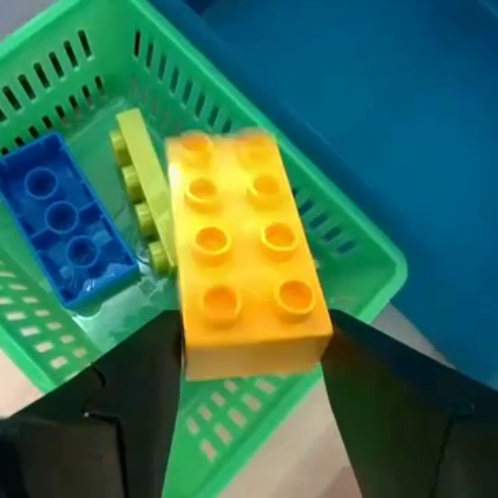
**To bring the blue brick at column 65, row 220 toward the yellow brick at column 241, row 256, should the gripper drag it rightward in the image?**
Yes.

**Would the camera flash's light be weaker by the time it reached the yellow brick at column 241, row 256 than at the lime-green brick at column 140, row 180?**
No.

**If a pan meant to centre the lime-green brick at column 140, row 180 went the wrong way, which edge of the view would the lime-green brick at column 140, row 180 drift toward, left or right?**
Left.

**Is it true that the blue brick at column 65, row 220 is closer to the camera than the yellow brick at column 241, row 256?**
No.

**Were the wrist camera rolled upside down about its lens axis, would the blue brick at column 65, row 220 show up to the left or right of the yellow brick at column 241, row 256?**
Right.

